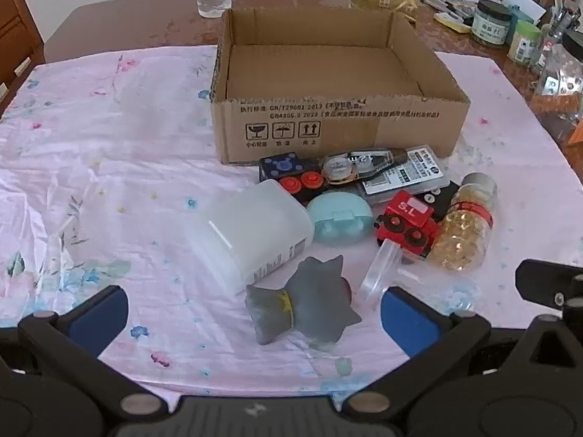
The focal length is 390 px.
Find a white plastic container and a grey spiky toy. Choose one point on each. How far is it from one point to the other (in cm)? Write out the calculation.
White plastic container: pixel (249, 234), depth ≈ 28.3 cm
Grey spiky toy: pixel (312, 304), depth ≈ 24.6 cm
Offset in the image plane ≈ 6.0 cm
Depth offset = 28.3 - 24.6 = 3.7 cm
Straight-line distance = √(offset in the image plane² + depth offset²) = √(6.0² + 3.7²) = 7.0 cm
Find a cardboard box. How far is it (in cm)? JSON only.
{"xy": [310, 82], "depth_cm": 46.6}
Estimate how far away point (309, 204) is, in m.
0.33
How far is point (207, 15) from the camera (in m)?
0.64
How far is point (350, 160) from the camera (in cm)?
35.8
